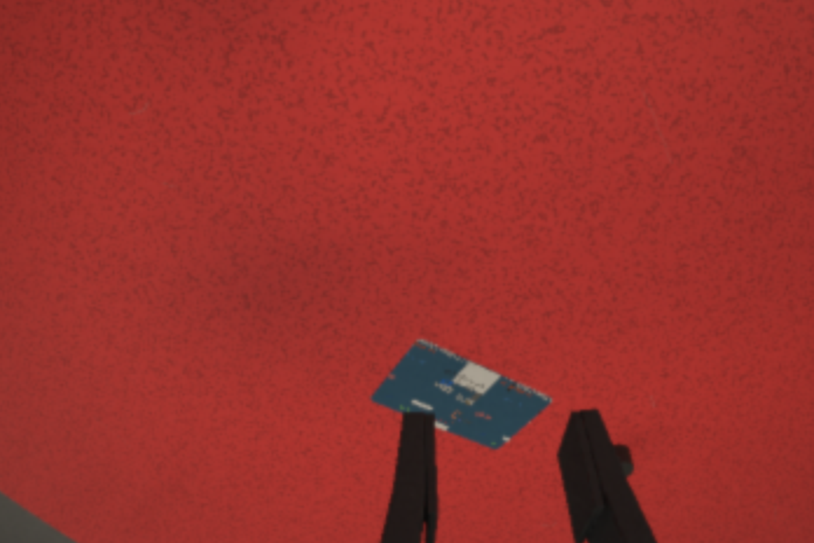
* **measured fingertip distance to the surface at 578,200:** 12 cm
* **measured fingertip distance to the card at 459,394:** 16 cm
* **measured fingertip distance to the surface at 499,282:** 12 cm
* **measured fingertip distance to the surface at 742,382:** 22 cm
